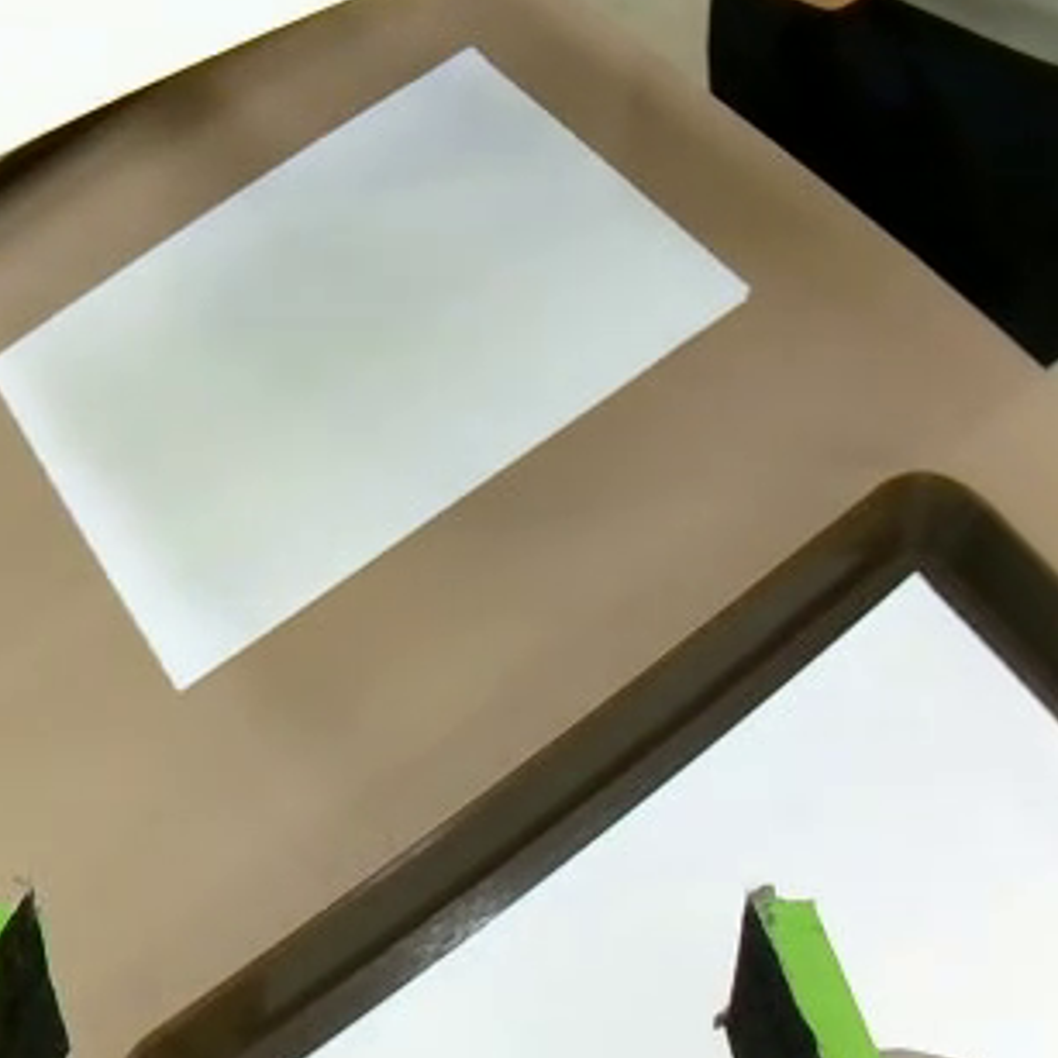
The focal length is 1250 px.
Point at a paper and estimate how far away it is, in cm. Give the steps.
Location: (439, 284)
Opposite edges: (81, 528), (608, 169)
Apparent size = √((608 − 81)² + (528 − 169)²) = 638 px
Real size ≈ 29.5 cm
Distance = focal length × real size ÷ apparent size = 1250 × 29.5 ÷ 638 = 57.8 cm
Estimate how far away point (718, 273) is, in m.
0.528
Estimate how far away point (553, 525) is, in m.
0.494
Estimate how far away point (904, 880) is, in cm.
40.3
